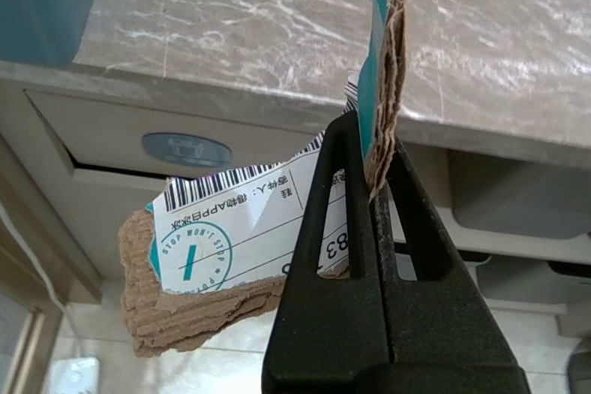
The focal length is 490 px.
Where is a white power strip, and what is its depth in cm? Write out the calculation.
Location: (73, 379)
Edges: (49, 381), (98, 381)
Apparent span = 98 - 49 = 49 px
Physical span ≈ 9.6 cm
Distance from the camera = focal length * physical span / apparent span = 490 * 9.6 / 49 = 96.0 cm
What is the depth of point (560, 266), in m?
0.963
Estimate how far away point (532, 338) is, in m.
1.240
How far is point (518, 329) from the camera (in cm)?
124.5
